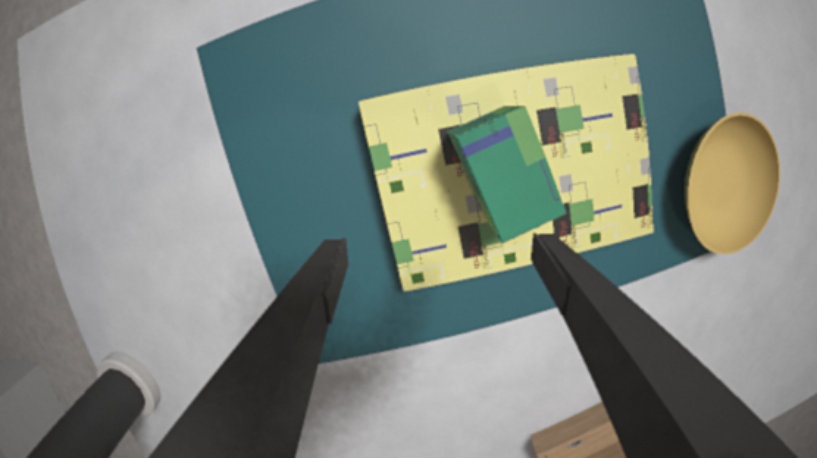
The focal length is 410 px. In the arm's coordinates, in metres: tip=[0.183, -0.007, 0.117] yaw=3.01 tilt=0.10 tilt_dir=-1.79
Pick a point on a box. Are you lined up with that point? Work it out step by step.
Box: pixel (509, 171)
Going straight down, the gripper lands at: (424, 180)
Error right in the picture ≈ 0.051 m
Error up in the picture ≈ 0.015 m
Picture right, in the arm's axes = (cos(yaw), sin(yaw)) = (cos(3.01), sin(3.01)) = (-0.991, 0.131)
Picture up, in the arm's axes = (-sin(yaw), cos(yaw)) = (-0.131, -0.991)
Move = error right · picture right + error up · picture up = 0.051 · (-0.991, 0.131) + 0.015 · (-0.131, -0.991) = (-0.053, -0.008) m
New position = tip + move = (0.183, -0.007) + (-0.053, -0.008) = (0.130, -0.015) m
Length of the move = √((-0.053)² + (-0.008)²) = 0.054 m
Lined up (within 0.02 m)? 0.054 ≥ 0.02, so no
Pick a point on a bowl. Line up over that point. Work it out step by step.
Bowl: pixel (732, 182)
Going straight down, the gripper lands at: (424, 180)
Error right in the picture ≈ 0.328 m
Error up in the picture ≈ -0.009 m
Picture right, in the arm's axes = (cos(yaw), sin(yaw)) = (cos(3.01), sin(3.01)) = (-0.991, 0.131)
Picture up, in the arm's axes = (-sin(yaw), cos(yaw)) = (-0.131, -0.991)
Move = error right · picture right + error up · picture up = 0.328 · (-0.991, 0.131) + (-0.009) · (-0.131, -0.991) = (-0.324, 0.052) m
New position = tip + move = (0.183, -0.007) + (-0.324, 0.052) = (-0.141, 0.045) m
Length of the move = √((-0.324)² + 0.052²) = 0.328 m
Lined up before the move (within 0.02 m)? 0.328 ≥ 0.02, so no
